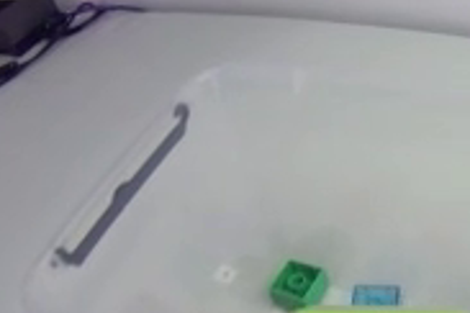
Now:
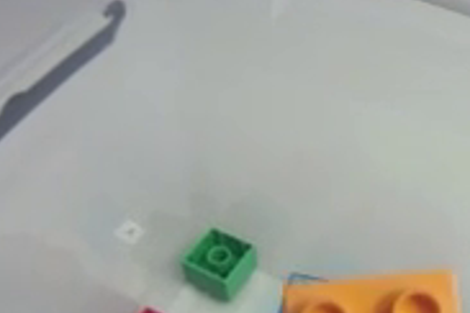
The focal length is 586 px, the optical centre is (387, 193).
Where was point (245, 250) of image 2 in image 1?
[317, 273]
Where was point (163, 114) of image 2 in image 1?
[238, 175]
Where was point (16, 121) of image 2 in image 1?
[125, 204]
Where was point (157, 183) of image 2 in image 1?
[243, 232]
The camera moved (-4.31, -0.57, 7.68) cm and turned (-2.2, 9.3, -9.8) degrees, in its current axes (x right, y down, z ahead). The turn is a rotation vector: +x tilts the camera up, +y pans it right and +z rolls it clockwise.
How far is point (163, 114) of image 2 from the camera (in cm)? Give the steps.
Same point in image 1: (238, 175)
Lens distortion: too large to triangulate
Estimated depth: about 43.1 cm
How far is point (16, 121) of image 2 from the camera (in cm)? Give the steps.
Same point in image 1: (125, 204)
Lens distortion: too large to triangulate
Estimated depth: about 19.1 cm
